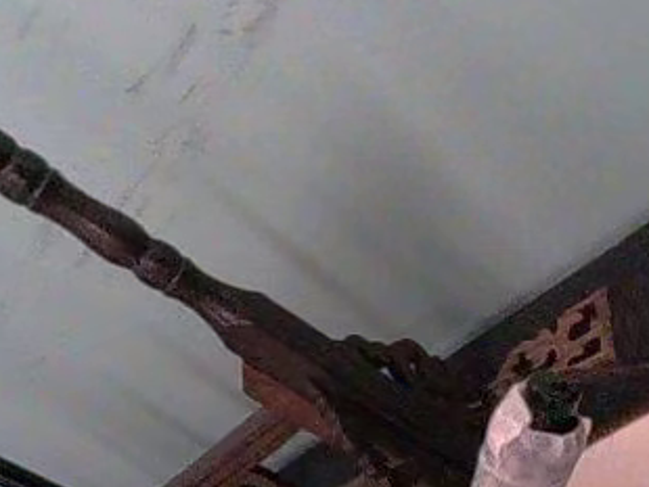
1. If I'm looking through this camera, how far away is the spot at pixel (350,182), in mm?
341mm.
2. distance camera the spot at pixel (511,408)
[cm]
12.5cm.
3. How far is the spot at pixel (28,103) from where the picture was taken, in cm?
33.0cm.
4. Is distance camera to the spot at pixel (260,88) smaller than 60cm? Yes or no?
Yes.
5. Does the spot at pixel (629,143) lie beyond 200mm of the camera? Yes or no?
Yes.
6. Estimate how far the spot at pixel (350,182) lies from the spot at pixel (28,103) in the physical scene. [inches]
5.1in.
